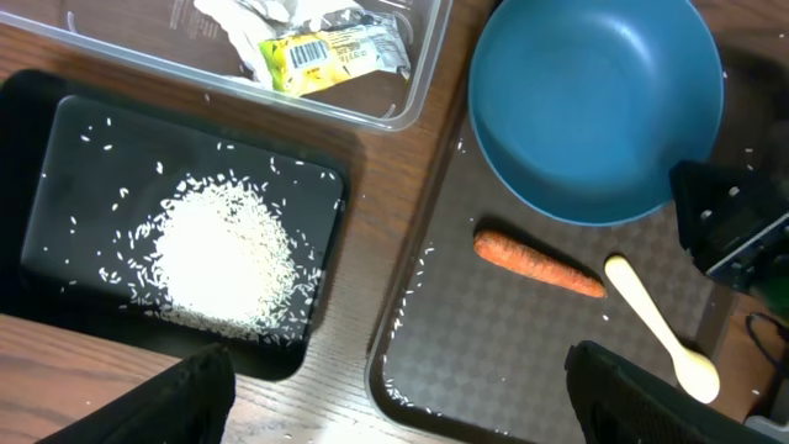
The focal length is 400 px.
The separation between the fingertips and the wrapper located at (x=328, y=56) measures 254 millimetres.
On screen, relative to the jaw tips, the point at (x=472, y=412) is lower.
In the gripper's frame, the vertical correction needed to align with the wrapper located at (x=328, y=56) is 53 millimetres up.
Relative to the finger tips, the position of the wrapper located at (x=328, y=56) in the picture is higher.
